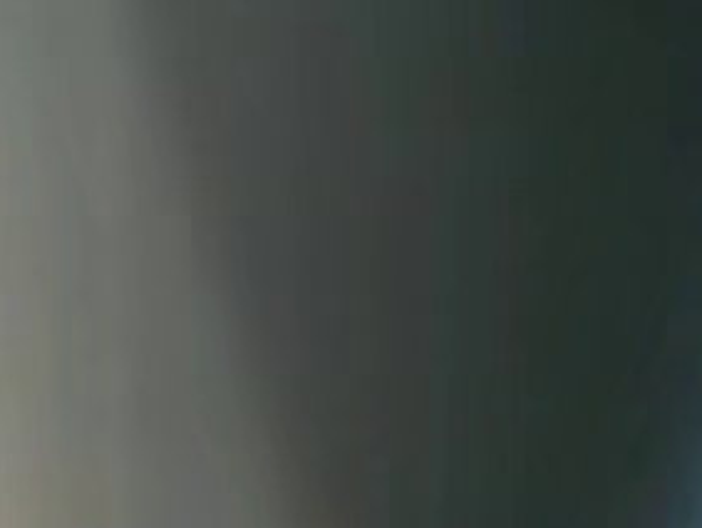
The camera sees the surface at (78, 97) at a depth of 7.3 centimetres.
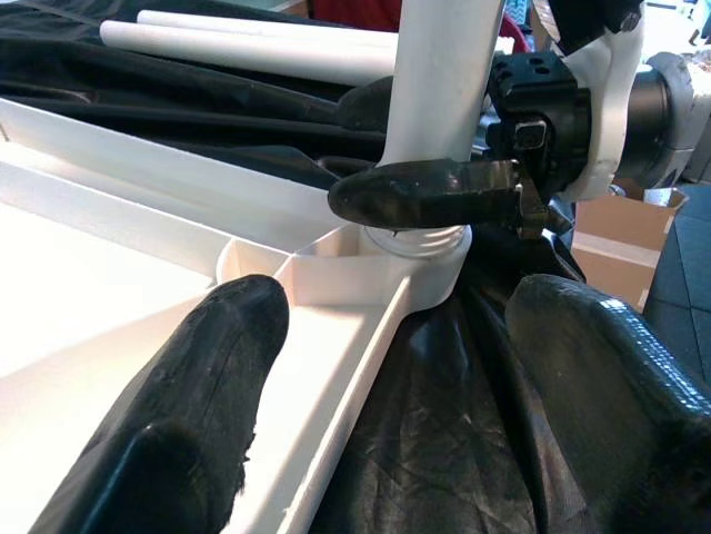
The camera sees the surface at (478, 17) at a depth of 14.3 centimetres.
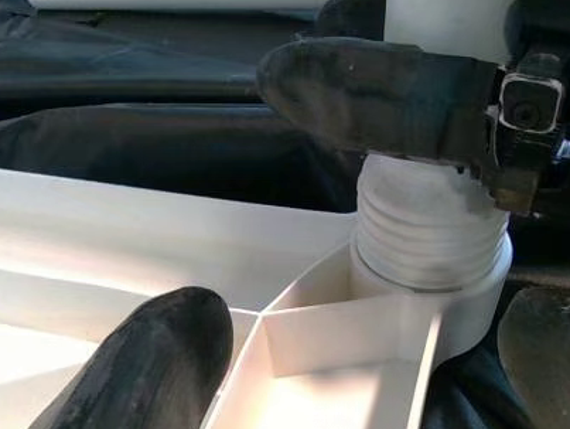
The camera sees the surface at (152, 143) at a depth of 26.9 centimetres.
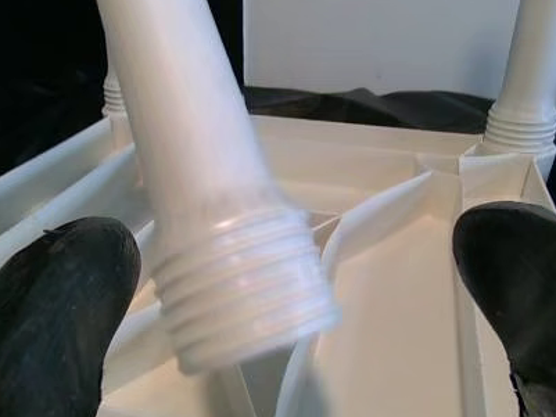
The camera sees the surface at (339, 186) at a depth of 42.0 centimetres.
